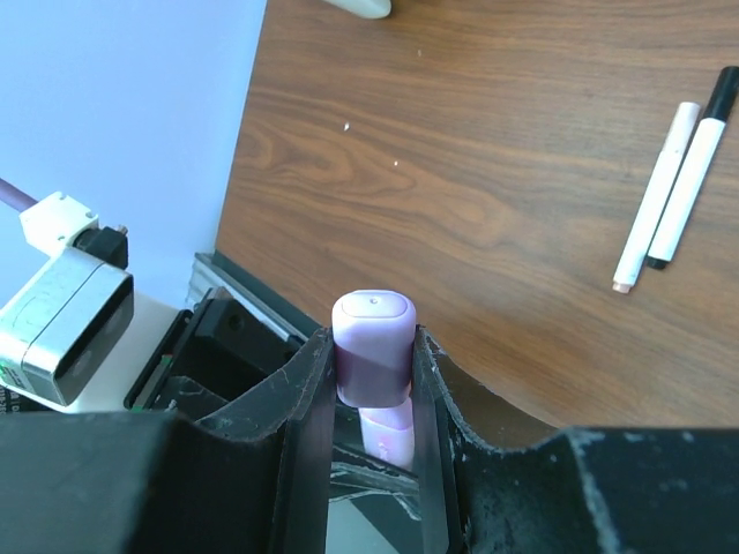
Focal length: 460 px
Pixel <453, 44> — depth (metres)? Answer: 0.398 m.
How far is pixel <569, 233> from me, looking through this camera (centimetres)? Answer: 32.9 cm.
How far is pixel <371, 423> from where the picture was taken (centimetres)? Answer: 18.6 cm.
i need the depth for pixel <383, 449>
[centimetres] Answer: 19.7 cm.
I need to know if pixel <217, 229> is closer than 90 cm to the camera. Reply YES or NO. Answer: YES.
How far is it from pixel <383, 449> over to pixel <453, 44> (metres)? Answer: 0.354 m.
